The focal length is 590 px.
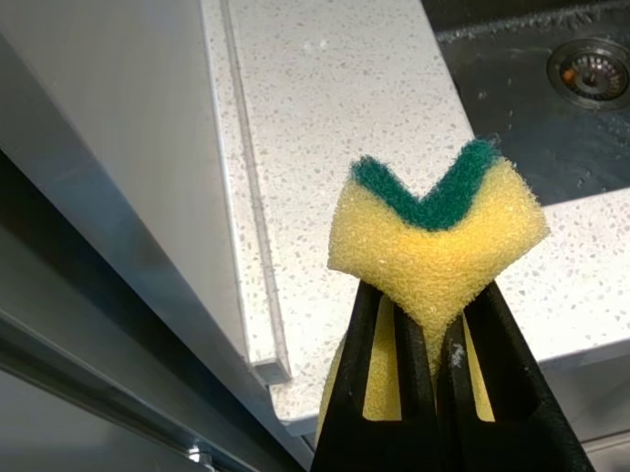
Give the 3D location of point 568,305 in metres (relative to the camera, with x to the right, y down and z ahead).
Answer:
(0.155, 0.042, 0.345)

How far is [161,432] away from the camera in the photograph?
0.303 m

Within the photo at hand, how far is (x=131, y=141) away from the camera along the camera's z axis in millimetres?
190

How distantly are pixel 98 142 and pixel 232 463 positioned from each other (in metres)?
0.305

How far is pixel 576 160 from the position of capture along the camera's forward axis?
666 mm

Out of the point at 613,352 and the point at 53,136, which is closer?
the point at 53,136

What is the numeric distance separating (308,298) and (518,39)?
0.568 m

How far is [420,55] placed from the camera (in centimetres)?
45.8

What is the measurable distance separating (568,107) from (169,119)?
1.974 ft

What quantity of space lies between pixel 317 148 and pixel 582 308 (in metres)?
0.208

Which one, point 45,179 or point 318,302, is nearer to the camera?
point 45,179

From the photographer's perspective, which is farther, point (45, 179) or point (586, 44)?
point (586, 44)

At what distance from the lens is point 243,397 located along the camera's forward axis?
1.115 ft

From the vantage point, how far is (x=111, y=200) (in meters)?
0.168

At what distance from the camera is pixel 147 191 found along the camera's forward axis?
19.2cm

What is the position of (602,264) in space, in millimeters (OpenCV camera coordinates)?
(181, 18, 355)

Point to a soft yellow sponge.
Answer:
[436, 236]

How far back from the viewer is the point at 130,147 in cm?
18.6
